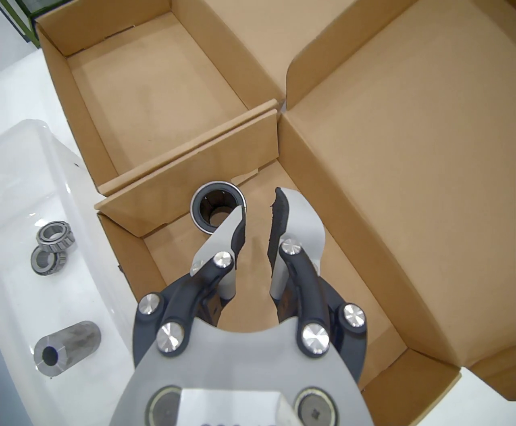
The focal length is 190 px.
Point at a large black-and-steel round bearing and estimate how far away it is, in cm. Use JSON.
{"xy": [215, 197], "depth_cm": 18.8}
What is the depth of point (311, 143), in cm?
18.9
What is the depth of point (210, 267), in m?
0.082
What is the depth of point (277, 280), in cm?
9.1
